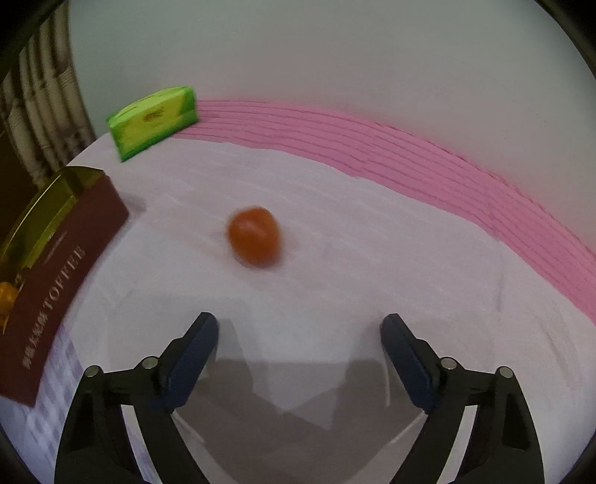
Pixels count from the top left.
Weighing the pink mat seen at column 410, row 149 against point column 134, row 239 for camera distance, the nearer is point column 134, row 239.
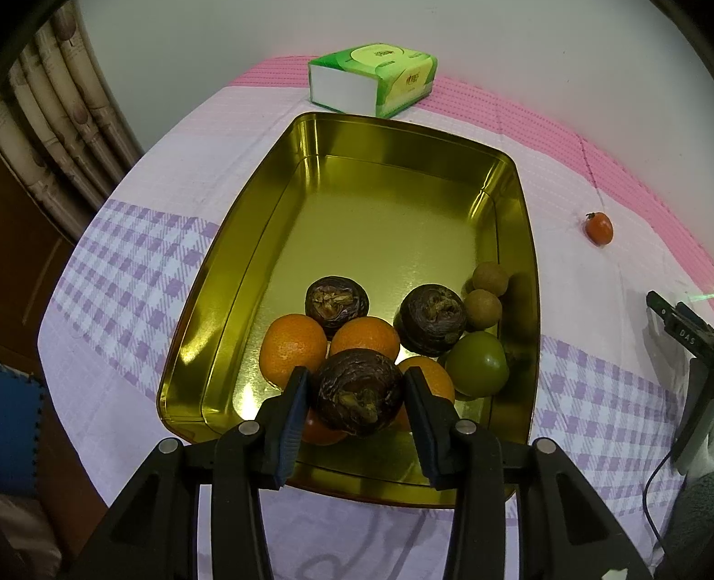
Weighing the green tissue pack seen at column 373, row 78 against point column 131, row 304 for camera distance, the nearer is point column 131, row 304.
